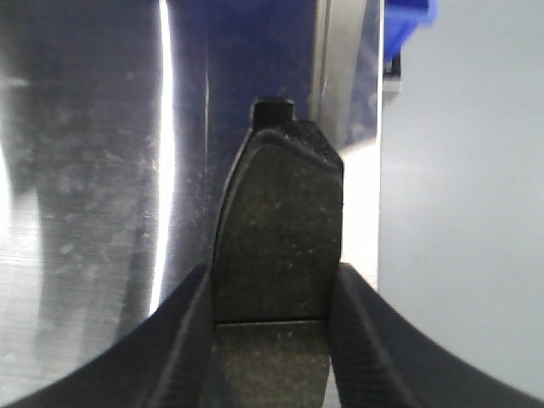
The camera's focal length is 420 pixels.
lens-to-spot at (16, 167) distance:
31.4 centimetres
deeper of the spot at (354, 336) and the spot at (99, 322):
The spot at (99, 322)
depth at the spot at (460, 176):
99.7 centimetres
